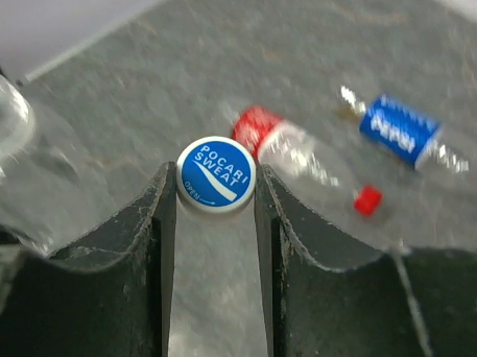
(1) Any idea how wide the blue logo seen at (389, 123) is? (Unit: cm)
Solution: About 5.2 cm
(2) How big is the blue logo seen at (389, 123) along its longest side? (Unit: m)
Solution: About 0.075 m
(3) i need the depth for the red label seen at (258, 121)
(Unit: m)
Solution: About 0.499 m
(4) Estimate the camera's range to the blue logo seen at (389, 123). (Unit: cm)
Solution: About 46.9 cm
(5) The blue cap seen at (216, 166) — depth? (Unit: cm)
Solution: About 14.3 cm
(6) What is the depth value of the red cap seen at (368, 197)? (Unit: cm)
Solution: About 43.5 cm
